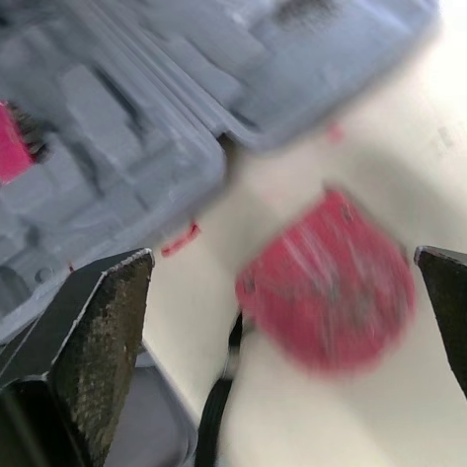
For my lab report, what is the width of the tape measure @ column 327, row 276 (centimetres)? Width-wise, the tape measure @ column 327, row 276 comes in at 5.9 centimetres.
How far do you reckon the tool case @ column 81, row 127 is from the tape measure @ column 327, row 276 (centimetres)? The straight-line distance between the tool case @ column 81, row 127 and the tape measure @ column 327, row 276 is 13.6 centimetres.
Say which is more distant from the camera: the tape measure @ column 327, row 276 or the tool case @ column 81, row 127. Comparing how far the tape measure @ column 327, row 276 and the tool case @ column 81, row 127 are from the camera, the farther is the tool case.
